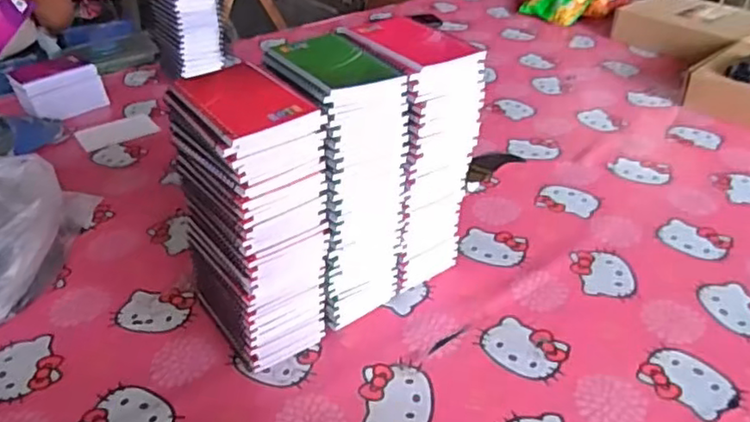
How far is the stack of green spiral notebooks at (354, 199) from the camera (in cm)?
67.7
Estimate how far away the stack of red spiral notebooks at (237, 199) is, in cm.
62.4
